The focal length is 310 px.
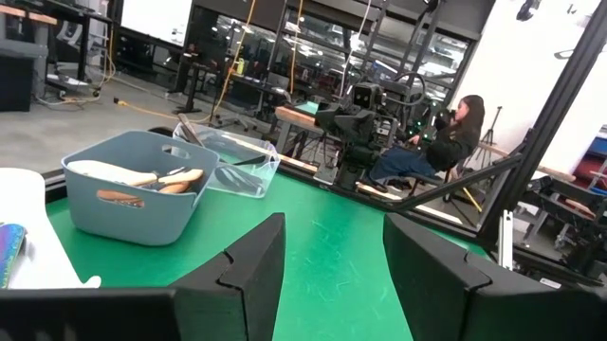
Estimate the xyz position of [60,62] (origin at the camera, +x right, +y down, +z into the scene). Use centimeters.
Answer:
(-301.9, -135.7, 372.5)

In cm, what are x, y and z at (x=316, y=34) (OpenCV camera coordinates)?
(14.7, -212.6, 467.9)

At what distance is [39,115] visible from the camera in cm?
279.3

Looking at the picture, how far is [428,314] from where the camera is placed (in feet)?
0.249

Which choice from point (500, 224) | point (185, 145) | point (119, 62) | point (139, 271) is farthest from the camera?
point (119, 62)

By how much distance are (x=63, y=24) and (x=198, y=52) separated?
1535mm

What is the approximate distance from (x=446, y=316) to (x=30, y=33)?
13.298 feet

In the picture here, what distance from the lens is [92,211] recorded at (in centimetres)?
32.0

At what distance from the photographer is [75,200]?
31.2cm

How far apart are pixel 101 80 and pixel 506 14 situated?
580.9 centimetres

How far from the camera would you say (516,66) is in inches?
169.20

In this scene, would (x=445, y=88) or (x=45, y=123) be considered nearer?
(x=45, y=123)

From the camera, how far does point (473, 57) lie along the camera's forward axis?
4.495 meters

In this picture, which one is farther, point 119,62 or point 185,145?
point 119,62

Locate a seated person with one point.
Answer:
(446,142)

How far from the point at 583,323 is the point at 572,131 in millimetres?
4841

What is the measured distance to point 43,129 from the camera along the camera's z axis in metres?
2.545

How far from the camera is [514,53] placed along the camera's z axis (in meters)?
4.280
